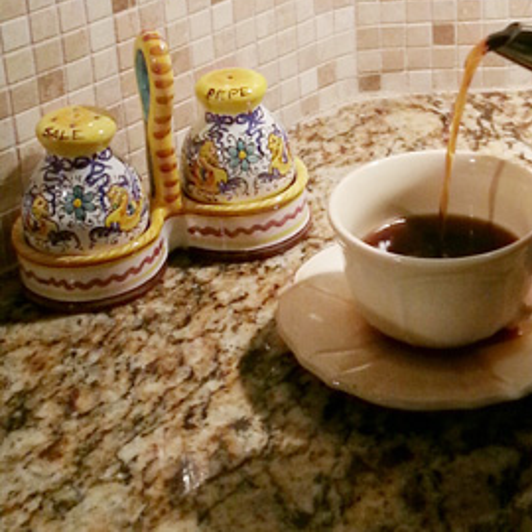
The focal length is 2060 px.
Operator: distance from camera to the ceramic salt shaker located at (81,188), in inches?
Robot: 40.3
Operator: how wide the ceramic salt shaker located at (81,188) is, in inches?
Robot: 2.3
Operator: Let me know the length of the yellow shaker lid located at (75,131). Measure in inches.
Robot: 1.5
